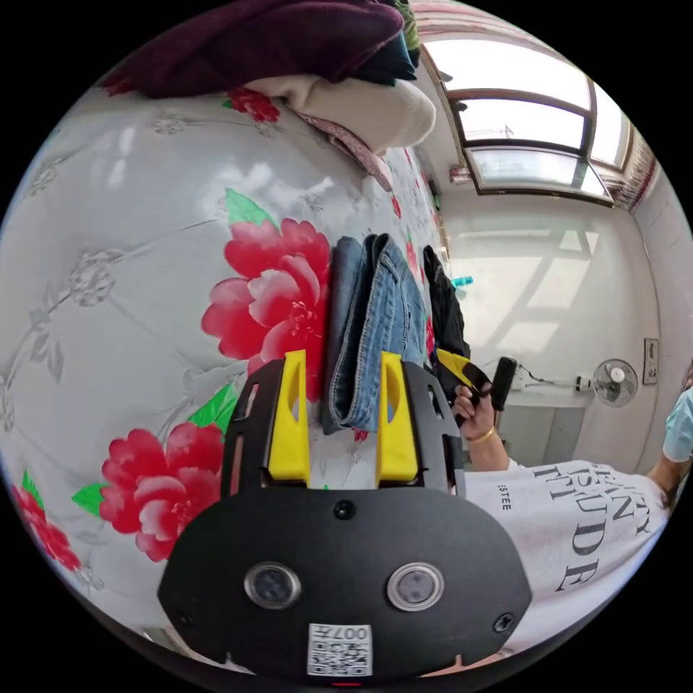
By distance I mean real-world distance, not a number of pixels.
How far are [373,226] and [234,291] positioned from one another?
321mm

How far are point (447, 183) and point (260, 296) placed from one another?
7.607 ft

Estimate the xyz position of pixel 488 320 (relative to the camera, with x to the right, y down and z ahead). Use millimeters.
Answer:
(1194, -262, 1493)

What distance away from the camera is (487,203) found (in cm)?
135.2

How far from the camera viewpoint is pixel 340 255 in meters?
0.228

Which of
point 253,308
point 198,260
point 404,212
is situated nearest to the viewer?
point 198,260

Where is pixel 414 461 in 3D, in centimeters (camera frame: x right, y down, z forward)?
(2.3, 4.0, 6.4)

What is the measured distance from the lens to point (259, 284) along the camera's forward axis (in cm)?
15.3

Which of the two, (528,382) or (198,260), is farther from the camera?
(528,382)

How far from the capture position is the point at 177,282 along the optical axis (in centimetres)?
9.8

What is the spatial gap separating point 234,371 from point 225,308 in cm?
4.7

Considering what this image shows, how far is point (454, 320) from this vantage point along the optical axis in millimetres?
987

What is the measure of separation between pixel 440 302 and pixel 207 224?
0.996 metres

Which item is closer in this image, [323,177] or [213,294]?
[213,294]

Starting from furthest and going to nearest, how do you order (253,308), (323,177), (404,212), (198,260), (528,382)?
(528,382) → (404,212) → (323,177) → (253,308) → (198,260)

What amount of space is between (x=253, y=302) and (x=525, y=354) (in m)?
1.922

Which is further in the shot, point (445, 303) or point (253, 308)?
point (445, 303)

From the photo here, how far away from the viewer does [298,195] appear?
18.3 cm

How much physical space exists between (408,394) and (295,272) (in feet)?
0.521

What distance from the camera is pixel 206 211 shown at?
0.106 meters

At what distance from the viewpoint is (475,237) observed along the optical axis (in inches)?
59.02

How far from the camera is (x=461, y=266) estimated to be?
161.4 centimetres

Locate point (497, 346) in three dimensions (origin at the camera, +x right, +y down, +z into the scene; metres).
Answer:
(1.256, -0.038, 1.447)
